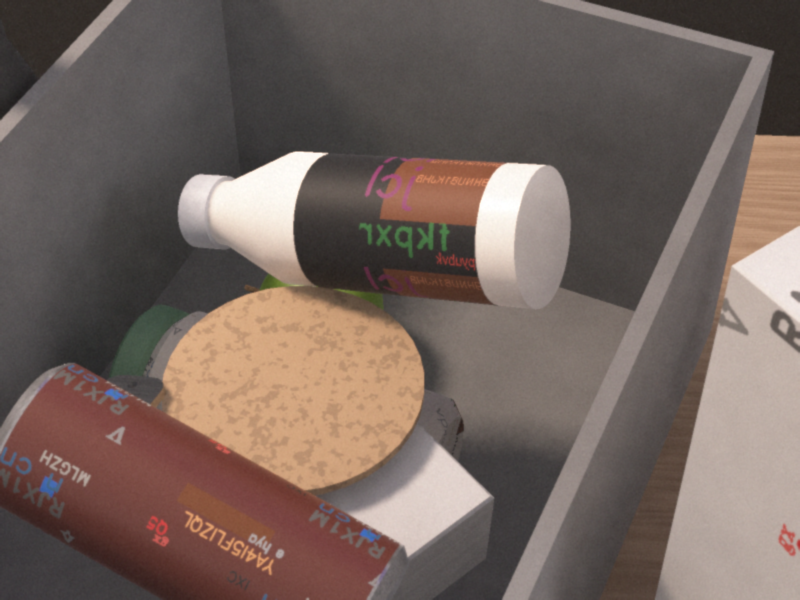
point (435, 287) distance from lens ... 0.561m.
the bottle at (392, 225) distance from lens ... 0.557m.
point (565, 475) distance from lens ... 0.473m.
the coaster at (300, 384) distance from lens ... 0.566m.
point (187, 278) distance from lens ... 0.757m.
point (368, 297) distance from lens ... 0.683m.
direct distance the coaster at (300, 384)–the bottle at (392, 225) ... 0.068m.
